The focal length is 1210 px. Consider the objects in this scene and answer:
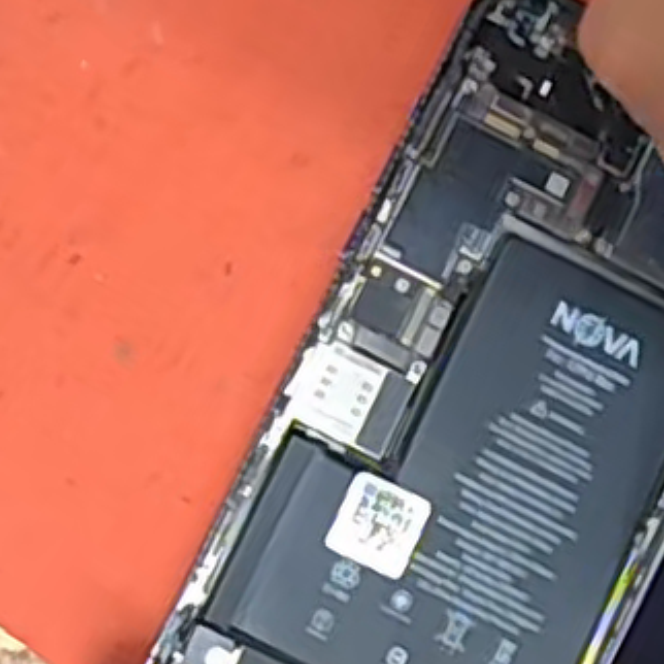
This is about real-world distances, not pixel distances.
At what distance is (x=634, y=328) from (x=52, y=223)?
0.118 m

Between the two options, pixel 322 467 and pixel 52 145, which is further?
pixel 52 145

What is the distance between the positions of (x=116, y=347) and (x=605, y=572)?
104 mm

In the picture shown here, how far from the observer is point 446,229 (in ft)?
0.753

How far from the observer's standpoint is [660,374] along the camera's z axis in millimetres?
235

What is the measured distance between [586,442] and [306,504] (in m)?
0.054

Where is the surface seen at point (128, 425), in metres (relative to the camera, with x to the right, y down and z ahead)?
(-0.040, 0.018, 0.242)

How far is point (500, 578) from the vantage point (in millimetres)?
229

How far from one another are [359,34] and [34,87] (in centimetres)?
6.9

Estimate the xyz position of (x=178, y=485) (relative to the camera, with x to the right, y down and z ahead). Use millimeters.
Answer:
(-30, 30, 240)

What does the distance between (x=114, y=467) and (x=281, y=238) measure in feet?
0.185

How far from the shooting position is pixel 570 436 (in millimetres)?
232

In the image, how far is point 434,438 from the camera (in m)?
0.229

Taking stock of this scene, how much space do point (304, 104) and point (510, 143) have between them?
0.150 feet

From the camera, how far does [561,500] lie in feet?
0.758

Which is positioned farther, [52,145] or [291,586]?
[52,145]

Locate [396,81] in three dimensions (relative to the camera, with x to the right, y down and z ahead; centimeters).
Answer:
(1.4, -5.2, 25.0)

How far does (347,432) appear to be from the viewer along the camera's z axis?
0.227 m

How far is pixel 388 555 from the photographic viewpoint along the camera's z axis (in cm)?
22.7

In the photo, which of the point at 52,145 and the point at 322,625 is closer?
the point at 322,625

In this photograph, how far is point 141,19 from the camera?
0.252 m
